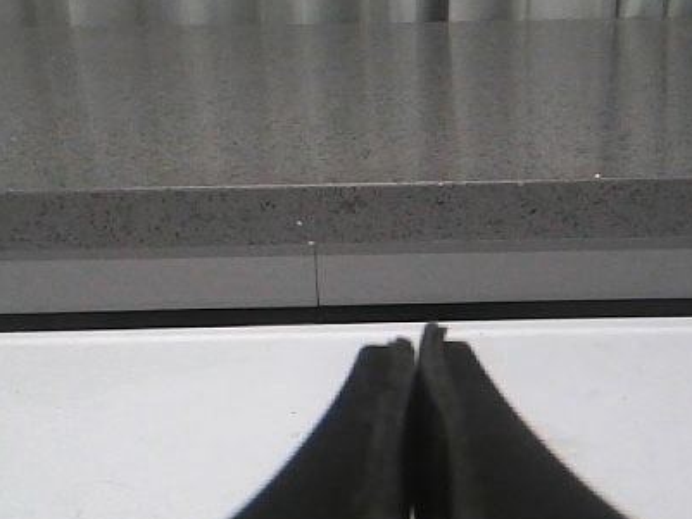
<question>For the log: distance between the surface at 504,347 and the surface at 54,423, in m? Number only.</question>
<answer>0.255</answer>
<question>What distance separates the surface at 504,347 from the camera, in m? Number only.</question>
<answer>0.514</answer>
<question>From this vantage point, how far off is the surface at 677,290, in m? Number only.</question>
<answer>0.534</answer>
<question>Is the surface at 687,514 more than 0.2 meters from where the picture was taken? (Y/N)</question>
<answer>Y.</answer>
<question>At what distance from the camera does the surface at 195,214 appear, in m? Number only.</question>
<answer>0.522</answer>
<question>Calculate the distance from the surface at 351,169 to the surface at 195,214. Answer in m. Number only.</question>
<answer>0.099</answer>
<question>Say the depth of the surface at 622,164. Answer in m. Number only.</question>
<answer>0.517</answer>
